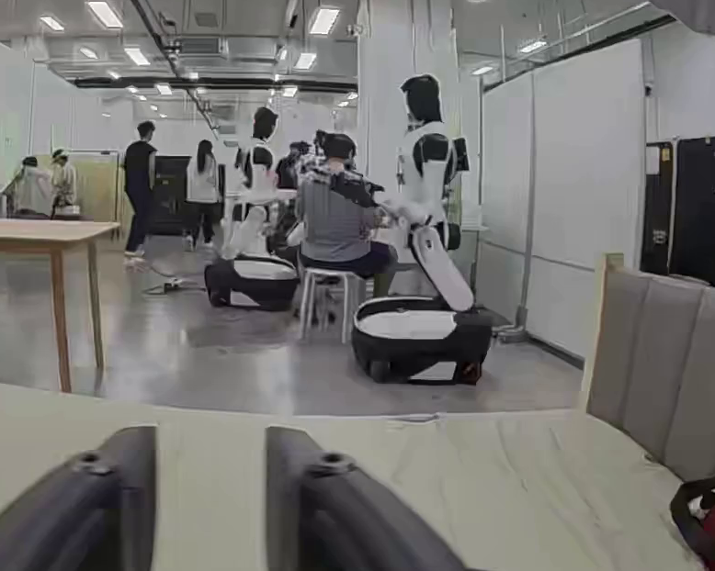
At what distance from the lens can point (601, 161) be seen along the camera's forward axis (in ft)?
8.995

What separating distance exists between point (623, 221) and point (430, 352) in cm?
123.5

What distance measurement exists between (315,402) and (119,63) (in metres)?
7.132

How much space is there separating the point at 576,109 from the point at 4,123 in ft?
23.836

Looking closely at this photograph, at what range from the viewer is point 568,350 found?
3069mm

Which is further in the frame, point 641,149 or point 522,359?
point 522,359

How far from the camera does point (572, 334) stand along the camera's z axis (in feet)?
9.959

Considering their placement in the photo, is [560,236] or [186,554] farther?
[560,236]

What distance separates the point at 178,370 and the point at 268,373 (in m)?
0.468

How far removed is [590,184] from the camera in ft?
9.331

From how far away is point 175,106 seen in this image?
7306 mm

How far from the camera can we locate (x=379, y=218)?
3.201 metres

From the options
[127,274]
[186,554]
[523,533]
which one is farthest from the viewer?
[127,274]

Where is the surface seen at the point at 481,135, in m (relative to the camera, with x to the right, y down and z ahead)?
(1.040, -1.168, 4.096)

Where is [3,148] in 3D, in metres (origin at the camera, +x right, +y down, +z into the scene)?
(-5.068, -1.939, 6.121)

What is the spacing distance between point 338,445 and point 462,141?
6.448 ft

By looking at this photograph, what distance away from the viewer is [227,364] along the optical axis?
108.35 inches

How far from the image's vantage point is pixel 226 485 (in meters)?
0.829

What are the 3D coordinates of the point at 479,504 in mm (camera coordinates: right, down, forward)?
(218, 364, 835)

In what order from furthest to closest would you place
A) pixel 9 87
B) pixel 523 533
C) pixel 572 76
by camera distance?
pixel 9 87
pixel 572 76
pixel 523 533

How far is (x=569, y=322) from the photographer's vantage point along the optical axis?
3065 mm

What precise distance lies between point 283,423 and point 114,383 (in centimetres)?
154.8

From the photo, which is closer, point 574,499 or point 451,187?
point 574,499
